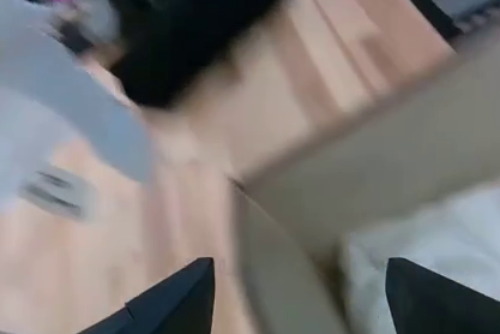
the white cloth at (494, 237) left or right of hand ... Right
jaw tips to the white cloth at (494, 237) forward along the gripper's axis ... 121 millimeters
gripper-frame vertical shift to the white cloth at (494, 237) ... Down: 42 millimeters
